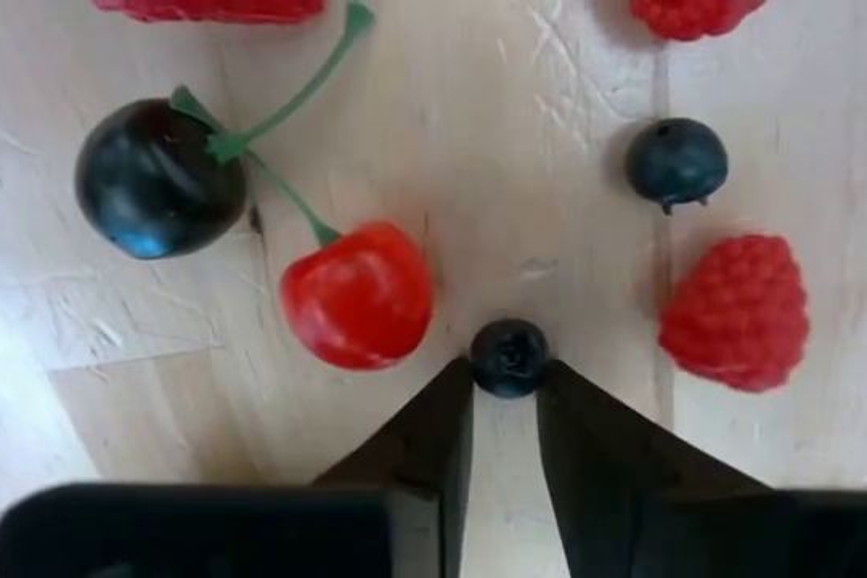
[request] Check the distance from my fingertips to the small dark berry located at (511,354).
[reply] 1.5 centimeters.
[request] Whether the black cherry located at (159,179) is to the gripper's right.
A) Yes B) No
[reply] B) No
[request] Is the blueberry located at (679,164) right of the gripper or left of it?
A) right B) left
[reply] A) right
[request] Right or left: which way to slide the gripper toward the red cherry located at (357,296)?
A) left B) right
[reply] A) left
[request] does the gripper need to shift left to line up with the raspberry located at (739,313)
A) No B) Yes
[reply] A) No
